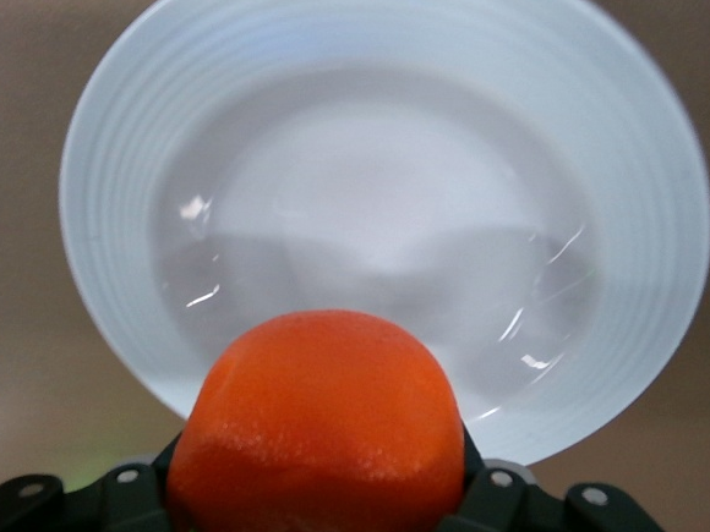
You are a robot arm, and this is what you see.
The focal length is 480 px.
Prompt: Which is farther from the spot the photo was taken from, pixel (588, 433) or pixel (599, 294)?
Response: pixel (588, 433)

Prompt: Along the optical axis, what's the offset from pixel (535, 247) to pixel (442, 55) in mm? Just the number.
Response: -45

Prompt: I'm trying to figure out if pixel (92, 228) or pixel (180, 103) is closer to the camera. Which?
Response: pixel (180, 103)

